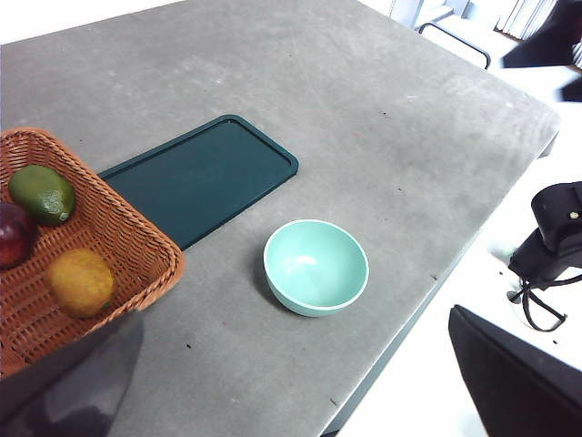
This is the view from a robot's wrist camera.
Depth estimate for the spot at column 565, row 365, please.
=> 0.087 metres.
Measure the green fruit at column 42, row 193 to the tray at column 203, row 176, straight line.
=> 0.200 metres.
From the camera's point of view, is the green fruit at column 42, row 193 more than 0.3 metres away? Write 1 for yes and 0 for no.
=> 1
